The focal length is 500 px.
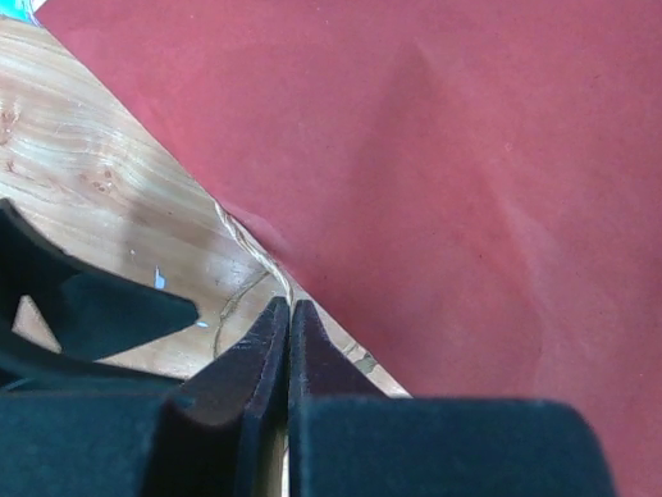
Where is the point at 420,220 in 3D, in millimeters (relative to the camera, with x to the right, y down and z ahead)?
(30, -9, 171)

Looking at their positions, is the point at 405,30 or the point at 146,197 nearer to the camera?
the point at 405,30

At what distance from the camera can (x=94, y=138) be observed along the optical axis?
1.143 feet

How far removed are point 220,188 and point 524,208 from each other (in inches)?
4.16

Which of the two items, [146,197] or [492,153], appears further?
[146,197]

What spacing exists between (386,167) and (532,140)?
5.6cm

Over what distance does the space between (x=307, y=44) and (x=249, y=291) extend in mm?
187

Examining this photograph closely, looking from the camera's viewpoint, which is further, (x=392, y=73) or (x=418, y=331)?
(x=392, y=73)

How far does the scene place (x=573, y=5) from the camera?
0.630ft

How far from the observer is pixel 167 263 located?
13.31 inches

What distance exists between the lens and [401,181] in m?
0.17

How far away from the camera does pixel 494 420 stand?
0.03 m

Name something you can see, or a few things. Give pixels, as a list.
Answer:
- thin handle strand (247, 237)

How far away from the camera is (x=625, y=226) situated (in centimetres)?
18.1

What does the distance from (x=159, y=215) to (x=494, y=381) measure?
0.840ft

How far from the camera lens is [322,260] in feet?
0.52

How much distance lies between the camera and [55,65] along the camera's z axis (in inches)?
13.93

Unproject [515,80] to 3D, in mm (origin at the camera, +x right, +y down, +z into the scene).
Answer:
(69, -63, 186)
